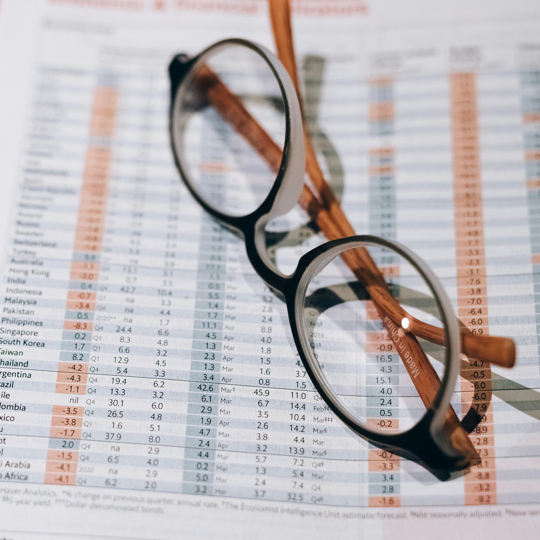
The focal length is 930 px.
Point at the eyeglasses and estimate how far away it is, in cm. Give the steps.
Location: (337, 280)
Edge pixels: (186, 55), (464, 470)
Apparent size = √((464 − 186)² + (470 − 55)²) = 500 px
True size ≈ 13.1 cm
Distance from the camera = focal length × true size ÷ apparent size = 930 × 13.1 ÷ 500 = 24.4 cm
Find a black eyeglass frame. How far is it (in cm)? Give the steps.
Location: (315, 260)
Edge pixels: (185, 56), (452, 478)
Apparent size = √((452 − 185)² + (478 − 56)²) = 499 px
True size ≈ 12.8 cm
Distance from the camera = focal length × true size ÷ apparent size = 930 × 12.8 ÷ 499 = 23.9 cm
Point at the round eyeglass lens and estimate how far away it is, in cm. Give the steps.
Location: (376, 336)
Edge pixels: (348, 250), (406, 430)
Apparent size = √((406 − 348)² + (430 − 250)²) = 189 px
True size ≈ 4.9 cm
Distance from the camera = focal length × true size ÷ apparent size = 930 × 4.9 ÷ 189 = 24.1 cm
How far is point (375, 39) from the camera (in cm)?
27.6
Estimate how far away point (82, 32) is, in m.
0.282
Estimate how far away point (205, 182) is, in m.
0.266
